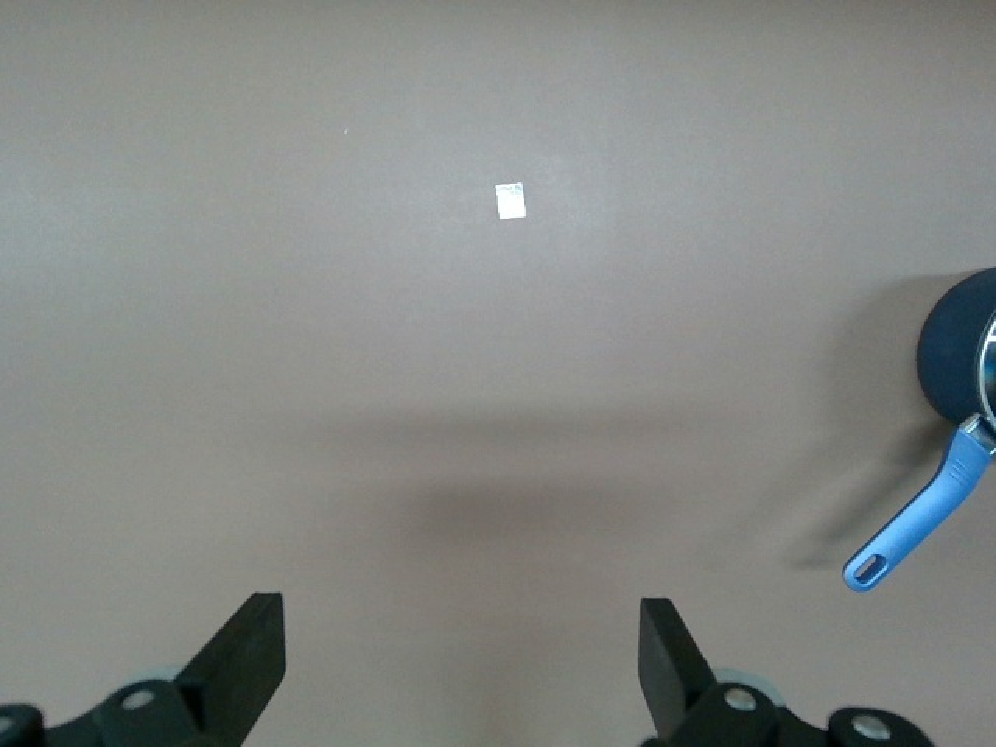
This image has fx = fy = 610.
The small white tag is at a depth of 548 mm.
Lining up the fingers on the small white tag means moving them 16 mm right and 197 mm up.
